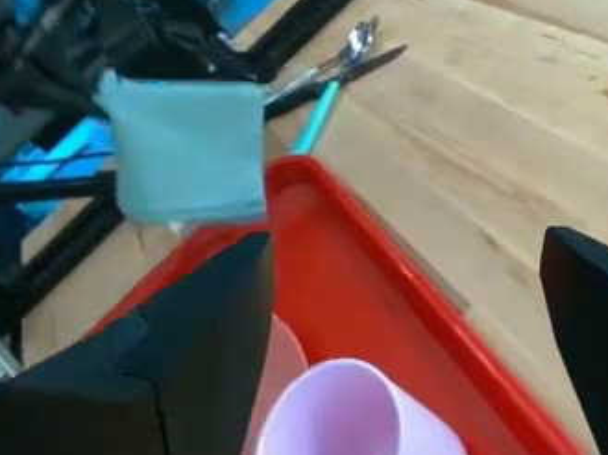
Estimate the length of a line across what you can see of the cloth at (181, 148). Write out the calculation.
True span ≈ 11.7 cm
Edges: (181, 82), (181, 222)
Span in pixels = 222 − 82 = 140 px
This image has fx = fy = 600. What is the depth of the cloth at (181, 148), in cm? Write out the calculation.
Depth = focal length × true span ÷ span in pixels = 600 × 11.7 ÷ 140 = 50.1 cm
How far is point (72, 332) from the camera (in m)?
0.659
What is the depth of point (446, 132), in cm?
51.7
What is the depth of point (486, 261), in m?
0.413
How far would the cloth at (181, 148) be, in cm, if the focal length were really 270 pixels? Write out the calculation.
Depth = focal length × true span ÷ span in pixels = 270 × 11.7 ÷ 140 = 22.6 cm
